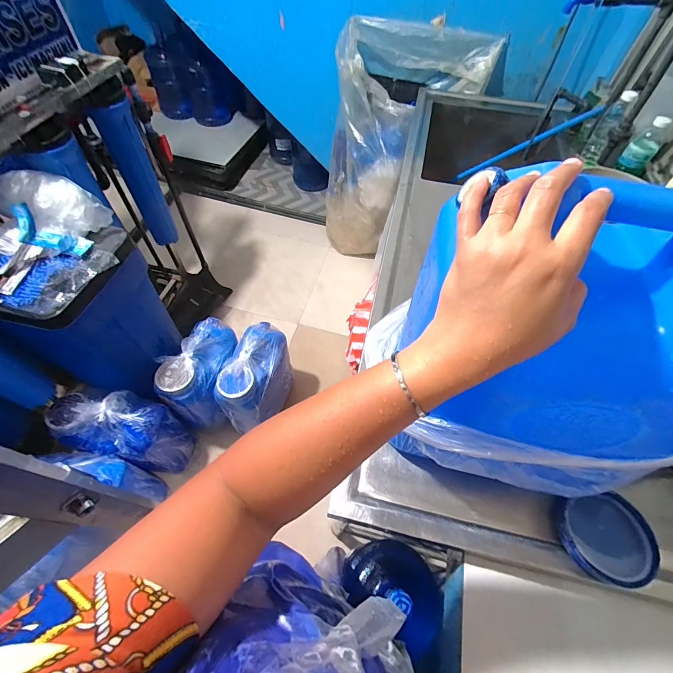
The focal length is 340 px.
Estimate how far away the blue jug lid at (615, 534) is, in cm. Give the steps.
Edges: (560, 540), (656, 540)
Physical size ≈ 13.3 cm
Size in the image = 656 − 560 = 96 px
Distance from the camera = focal length × physical size ÷ size in the image = 340 × 13.3 ÷ 96 = 47.1 cm
